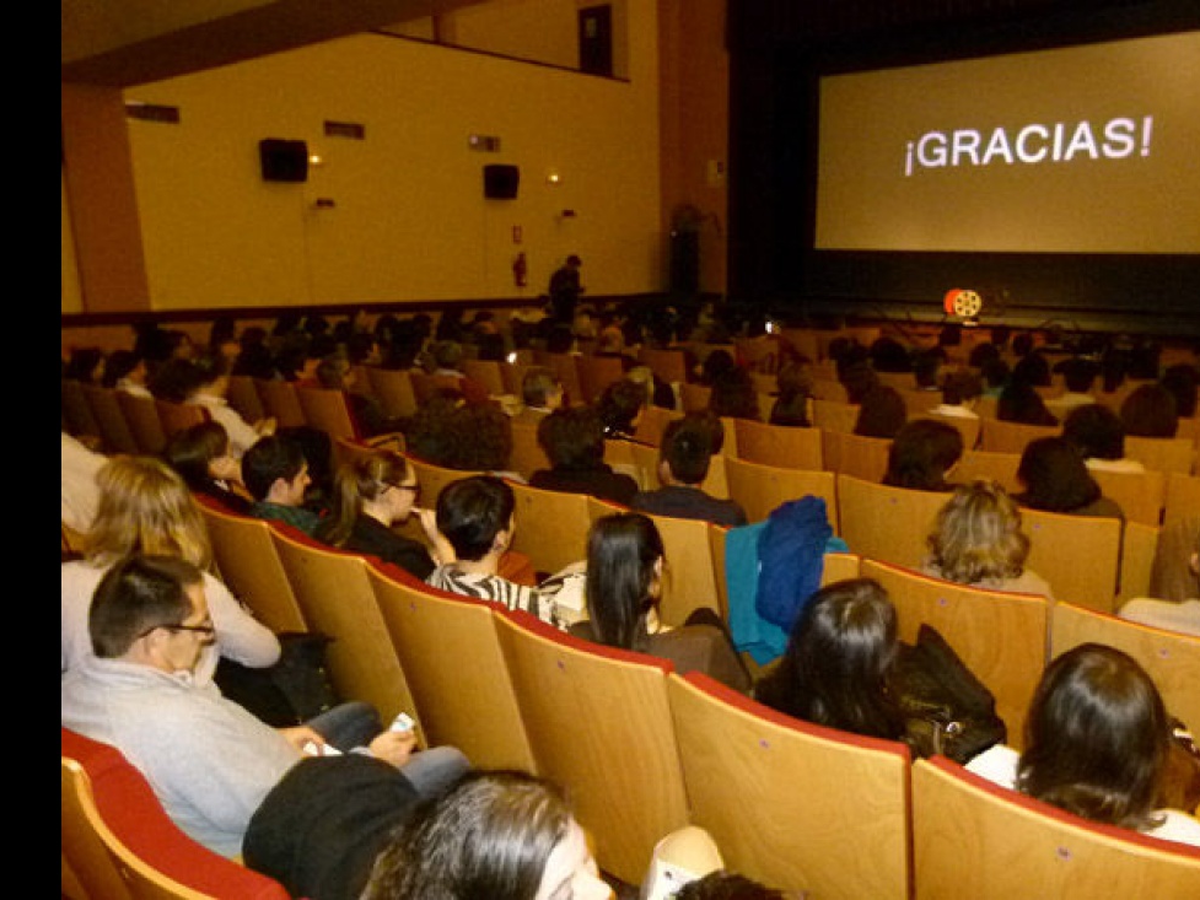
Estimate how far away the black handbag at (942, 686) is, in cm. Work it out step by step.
Opposite edges: (921, 624), (988, 751)
True span: about 29.3 cm
Apparent span = sqrt((988 - 921)^2 + (751 - 624)^2) = 144 px
Focal length: about 960 px
Distance = focal length * true span / apparent span = 960 * 29.3 / 144 = 195.3 cm
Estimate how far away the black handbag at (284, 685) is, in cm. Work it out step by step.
Opposite edges: (214, 679), (331, 679)
True span: about 30.4 cm
Apparent span = 331 - 214 = 117 px
Distance = focal length * true span / apparent span = 960 * 30.4 / 117 = 249.4 cm
